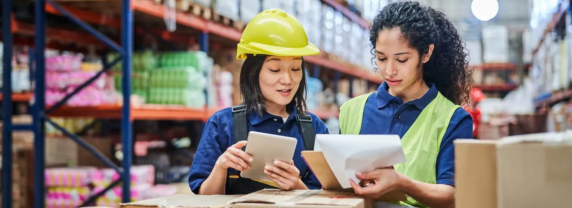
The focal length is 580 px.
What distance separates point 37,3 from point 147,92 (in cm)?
117

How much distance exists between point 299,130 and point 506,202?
1.03 metres

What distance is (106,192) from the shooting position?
4.82m

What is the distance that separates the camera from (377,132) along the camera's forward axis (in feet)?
6.79

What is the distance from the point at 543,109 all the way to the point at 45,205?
12.4 metres

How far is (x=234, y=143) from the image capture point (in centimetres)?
216

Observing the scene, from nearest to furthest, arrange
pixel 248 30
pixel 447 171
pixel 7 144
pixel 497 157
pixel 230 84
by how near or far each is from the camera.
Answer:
1. pixel 497 157
2. pixel 447 171
3. pixel 248 30
4. pixel 7 144
5. pixel 230 84

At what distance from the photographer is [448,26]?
7.18 feet

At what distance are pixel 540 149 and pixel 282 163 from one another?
764mm

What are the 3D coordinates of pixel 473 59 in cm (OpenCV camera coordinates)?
(504, -121, 1579)

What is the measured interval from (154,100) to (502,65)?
12915mm

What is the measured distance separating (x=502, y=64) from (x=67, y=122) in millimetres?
12622

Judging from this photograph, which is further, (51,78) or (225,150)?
(51,78)

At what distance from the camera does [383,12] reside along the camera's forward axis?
6.96ft

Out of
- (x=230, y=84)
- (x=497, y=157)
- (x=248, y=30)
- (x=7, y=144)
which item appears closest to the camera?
(x=497, y=157)

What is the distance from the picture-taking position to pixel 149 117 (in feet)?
15.8

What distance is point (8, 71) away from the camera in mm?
4730

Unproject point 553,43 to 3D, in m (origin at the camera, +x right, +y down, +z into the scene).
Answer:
(3.68, -0.84, 8.11)

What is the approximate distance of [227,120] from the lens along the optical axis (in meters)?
2.19

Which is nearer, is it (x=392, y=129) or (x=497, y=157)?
(x=497, y=157)

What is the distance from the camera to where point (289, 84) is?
85.6 inches

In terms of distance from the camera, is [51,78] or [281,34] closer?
[281,34]

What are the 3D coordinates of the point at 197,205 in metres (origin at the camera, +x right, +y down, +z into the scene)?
(-0.25, 0.29, 1.65)
